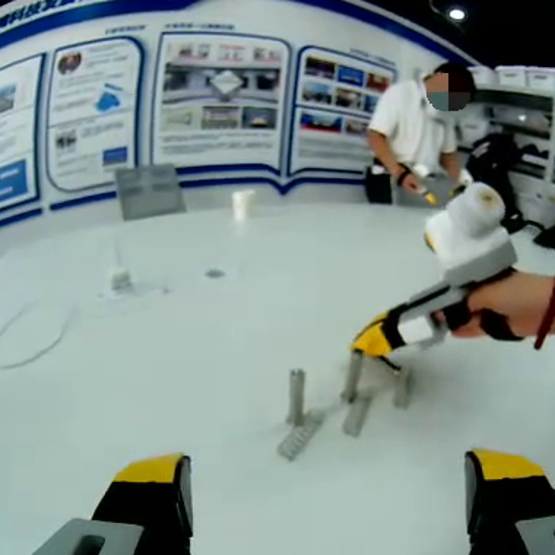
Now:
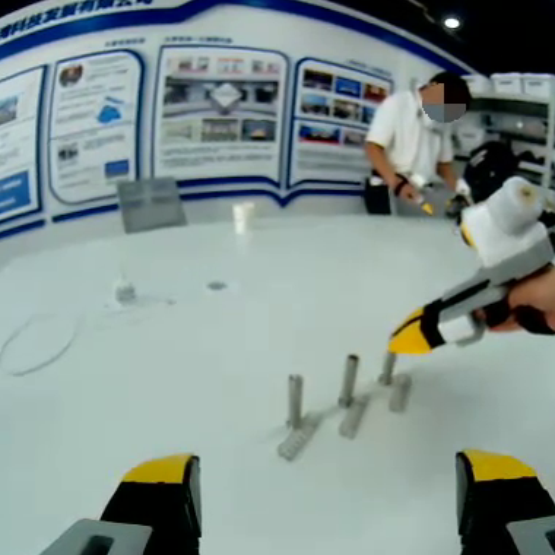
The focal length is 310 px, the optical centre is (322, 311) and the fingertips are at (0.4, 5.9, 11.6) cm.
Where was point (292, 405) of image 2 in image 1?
[294, 401]
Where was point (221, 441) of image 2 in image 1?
[217, 439]
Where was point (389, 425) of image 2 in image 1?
[392, 423]
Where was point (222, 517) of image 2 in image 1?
[219, 514]
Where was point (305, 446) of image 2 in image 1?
[307, 444]
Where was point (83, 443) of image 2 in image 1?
[76, 439]
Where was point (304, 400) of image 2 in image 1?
[306, 396]
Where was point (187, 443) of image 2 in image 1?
[182, 441]
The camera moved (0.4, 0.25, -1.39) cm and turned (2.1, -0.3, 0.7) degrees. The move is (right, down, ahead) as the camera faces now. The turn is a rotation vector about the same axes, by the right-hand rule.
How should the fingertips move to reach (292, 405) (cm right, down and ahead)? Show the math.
Same point in image 1: (294, 401)
Lens distortion: small
Without the rotation = (294, 401) rotated by (-2.1, 0.3, -0.7) degrees = (297, 414)
Parallax in y = 414 - 405 = 9 px, too small to triangulate
Depth ≈ 25.8 cm
Right of the camera ≈ -2.6 cm
Down from the camera ≈ 8.1 cm
Offset = (right, down, depth) - fingertips = (-2.6, 8.1, 25.8) - (0.4, 5.9, 11.6) = (-3.0, 2.2, 14.2) cm
Between the fingers? no
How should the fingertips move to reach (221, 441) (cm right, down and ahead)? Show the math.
Same point in image 1: (217, 439)
Lens distortion: too large to triangulate
Depth ≈ 24.9 cm
Right of the camera ≈ -9.1 cm
Down from the camera ≈ 11.7 cm
Offset = (right, down, depth) - fingertips = (-9.1, 11.7, 24.9) - (0.4, 5.9, 11.6) = (-9.5, 5.8, 13.3) cm
Between the fingers? no
